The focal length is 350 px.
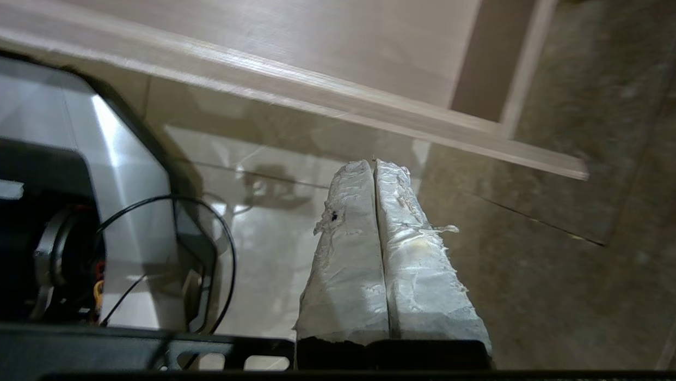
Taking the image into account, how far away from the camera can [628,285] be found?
0.346m

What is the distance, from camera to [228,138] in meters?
0.676

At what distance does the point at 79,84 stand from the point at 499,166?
1.910 feet

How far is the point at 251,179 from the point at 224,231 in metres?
0.120

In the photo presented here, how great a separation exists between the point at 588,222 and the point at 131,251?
57.0 cm

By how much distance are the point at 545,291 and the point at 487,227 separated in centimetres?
13.5

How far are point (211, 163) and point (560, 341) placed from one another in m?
0.624

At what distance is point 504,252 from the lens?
0.512m

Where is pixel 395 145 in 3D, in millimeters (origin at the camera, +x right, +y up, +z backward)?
(122, 95, -739)

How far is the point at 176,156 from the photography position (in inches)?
26.27

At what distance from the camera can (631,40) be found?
37.9 cm

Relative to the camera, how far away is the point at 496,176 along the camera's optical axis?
1.790ft

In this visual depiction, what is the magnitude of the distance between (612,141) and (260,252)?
61.7 cm

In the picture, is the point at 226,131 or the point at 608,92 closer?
the point at 608,92

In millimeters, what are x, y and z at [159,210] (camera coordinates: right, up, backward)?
(-250, -28, -489)

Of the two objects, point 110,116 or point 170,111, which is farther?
point 170,111

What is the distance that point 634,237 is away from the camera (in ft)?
1.138

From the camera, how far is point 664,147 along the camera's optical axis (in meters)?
0.333

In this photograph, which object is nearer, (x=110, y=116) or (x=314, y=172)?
(x=110, y=116)

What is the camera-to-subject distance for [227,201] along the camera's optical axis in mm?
698

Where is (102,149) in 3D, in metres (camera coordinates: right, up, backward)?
(-0.291, 0.051, -0.429)
